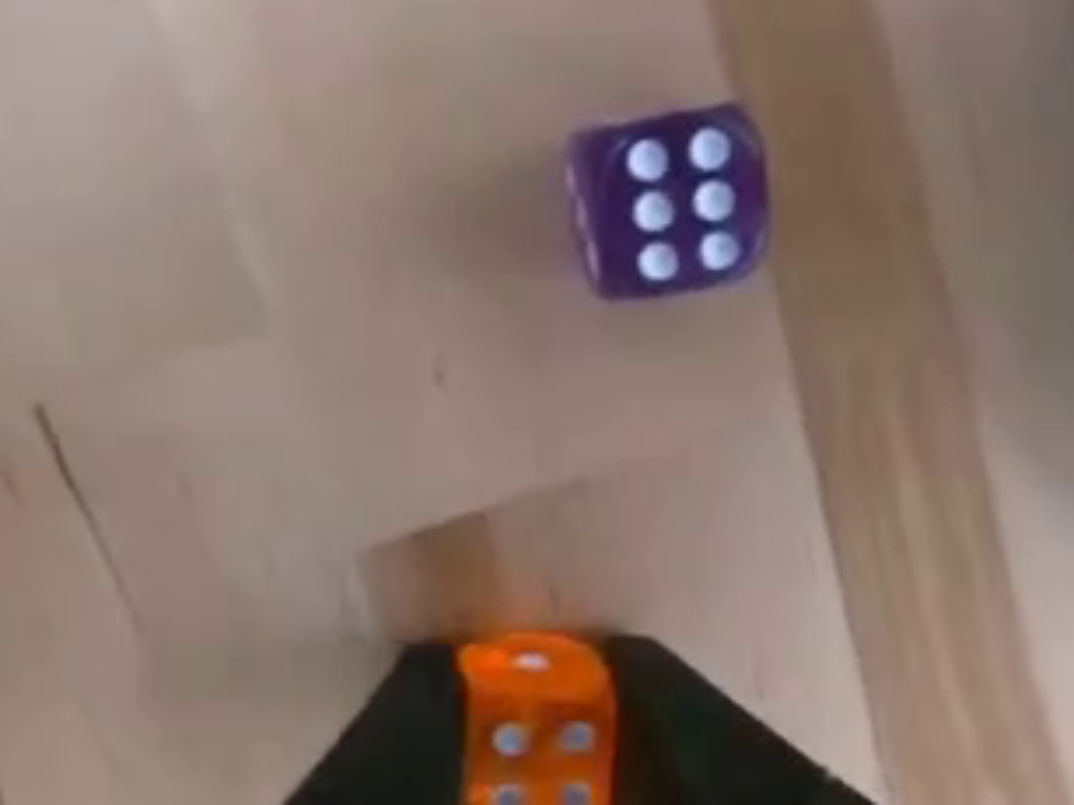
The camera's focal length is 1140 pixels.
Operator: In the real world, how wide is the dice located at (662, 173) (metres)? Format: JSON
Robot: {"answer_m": 0.016}
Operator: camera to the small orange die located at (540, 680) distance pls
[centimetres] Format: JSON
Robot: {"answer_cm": 10.3}
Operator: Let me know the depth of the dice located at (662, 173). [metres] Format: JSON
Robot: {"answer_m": 0.093}
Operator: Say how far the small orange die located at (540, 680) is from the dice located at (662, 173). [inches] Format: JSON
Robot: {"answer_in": 1.8}
